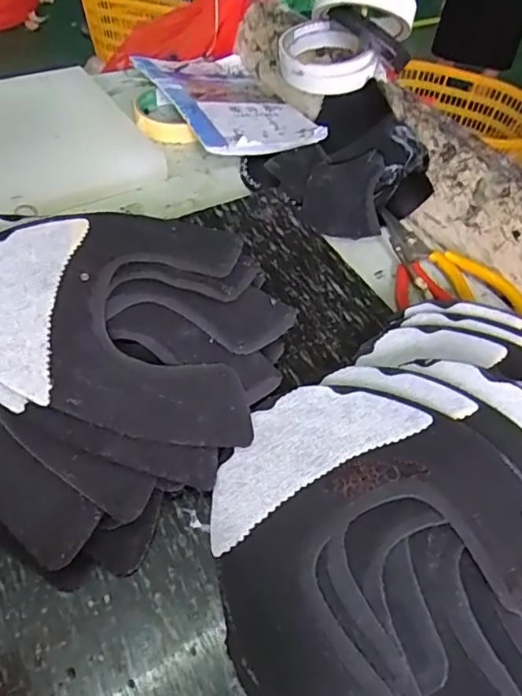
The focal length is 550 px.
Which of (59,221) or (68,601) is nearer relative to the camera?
(68,601)

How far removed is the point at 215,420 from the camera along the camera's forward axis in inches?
12.55

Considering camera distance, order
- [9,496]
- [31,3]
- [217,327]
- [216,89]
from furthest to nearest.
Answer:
[31,3]
[216,89]
[217,327]
[9,496]

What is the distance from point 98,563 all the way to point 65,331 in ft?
0.418

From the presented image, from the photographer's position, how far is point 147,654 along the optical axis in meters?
0.255

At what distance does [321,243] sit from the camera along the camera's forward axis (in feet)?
1.467

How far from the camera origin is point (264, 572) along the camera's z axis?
0.277 meters

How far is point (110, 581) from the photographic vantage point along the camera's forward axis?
0.273 m

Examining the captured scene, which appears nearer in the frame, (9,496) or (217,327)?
(9,496)

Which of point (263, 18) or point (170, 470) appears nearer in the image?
point (170, 470)

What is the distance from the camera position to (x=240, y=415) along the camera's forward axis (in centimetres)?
32.3

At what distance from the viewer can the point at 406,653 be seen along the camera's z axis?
0.252 metres

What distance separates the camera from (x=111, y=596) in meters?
0.269

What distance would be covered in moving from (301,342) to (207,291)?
0.075 metres

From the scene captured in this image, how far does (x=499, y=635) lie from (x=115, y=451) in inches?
8.05

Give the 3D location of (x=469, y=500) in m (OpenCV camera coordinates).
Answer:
(0.106, 0.077, 0.279)

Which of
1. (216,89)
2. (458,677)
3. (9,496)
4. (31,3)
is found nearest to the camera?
(458,677)

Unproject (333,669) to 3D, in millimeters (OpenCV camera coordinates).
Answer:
(33, 146, 248)

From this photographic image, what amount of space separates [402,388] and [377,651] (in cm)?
14.1

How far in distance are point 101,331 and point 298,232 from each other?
0.199 metres

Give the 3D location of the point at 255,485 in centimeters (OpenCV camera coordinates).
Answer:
(-0.3, 7.6, 30.5)

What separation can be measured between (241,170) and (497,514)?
1.274 ft

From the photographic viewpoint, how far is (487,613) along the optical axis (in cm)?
25.6
